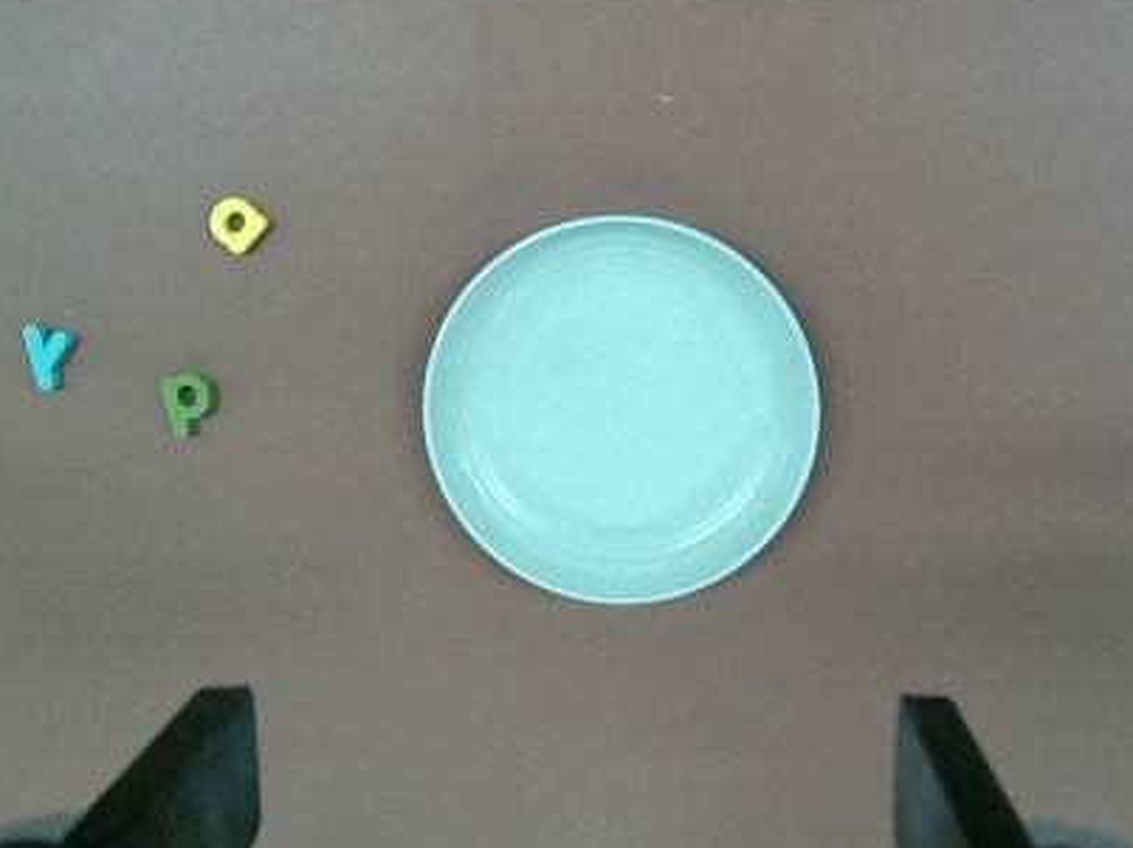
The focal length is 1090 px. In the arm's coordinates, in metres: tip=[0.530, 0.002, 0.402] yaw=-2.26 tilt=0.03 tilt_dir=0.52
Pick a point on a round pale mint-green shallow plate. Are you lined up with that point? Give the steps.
Round pale mint-green shallow plate: at (624, 387)
Where the gripper would land: (653, 357)
Offset right in the picture ~ -0.015 m
Offset up in the picture ~ -0.016 m
Picture right, in the arm's axes = (cos(yaw), sin(yaw)) = (cos(-2.26), sin(-2.26)) = (-0.636, -0.772)
Picture up, in the arm's axes = (-sin(yaw), cos(yaw)) = (0.772, -0.636)
Move = offset right * picture right + offset up * picture up = -0.015 * (-0.636, -0.772) + (-0.016) * (0.772, -0.636) = (-0.003, 0.022) m
Target = tip + move = (0.530, 0.002) + (-0.003, 0.022) = (0.527, 0.024) m
Distance to move = sqrt((-0.003)**2 + 0.022**2) = 0.022 m
Lined up (within 0.02 m)? 0.022 >= 0.02, so no
